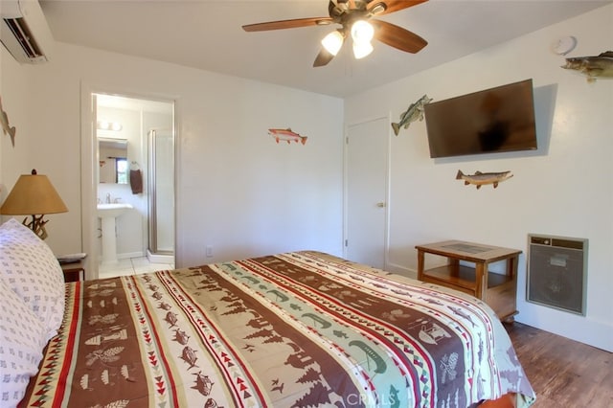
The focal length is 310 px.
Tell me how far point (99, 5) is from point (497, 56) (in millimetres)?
3214

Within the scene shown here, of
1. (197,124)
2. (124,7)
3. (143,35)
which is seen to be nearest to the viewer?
(124,7)

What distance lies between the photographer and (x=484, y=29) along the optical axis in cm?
249

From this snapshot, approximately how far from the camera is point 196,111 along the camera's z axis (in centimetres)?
336

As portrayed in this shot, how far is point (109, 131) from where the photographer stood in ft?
15.2

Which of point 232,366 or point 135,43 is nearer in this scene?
point 232,366

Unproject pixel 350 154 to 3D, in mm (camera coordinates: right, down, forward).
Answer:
(611, -691, 4355)

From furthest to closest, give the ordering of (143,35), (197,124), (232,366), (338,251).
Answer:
(338,251) > (197,124) > (143,35) > (232,366)

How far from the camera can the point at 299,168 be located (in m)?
4.10

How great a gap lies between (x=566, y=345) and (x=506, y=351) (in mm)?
1439

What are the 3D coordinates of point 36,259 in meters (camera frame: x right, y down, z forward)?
(-1.03, 0.21, 1.19)

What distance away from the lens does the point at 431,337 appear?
1.12m

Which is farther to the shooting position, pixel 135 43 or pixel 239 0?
pixel 135 43

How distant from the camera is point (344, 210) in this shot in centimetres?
445

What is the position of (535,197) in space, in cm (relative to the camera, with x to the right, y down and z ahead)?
(189, -5, 257)

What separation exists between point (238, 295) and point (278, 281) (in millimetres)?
283

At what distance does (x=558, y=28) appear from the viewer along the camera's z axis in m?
2.41

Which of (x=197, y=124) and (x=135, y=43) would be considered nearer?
(x=135, y=43)

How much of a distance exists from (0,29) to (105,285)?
1599mm

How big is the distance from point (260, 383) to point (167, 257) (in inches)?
167

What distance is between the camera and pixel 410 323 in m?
1.17

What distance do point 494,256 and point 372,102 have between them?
2.41 m

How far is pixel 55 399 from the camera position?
29.1 inches
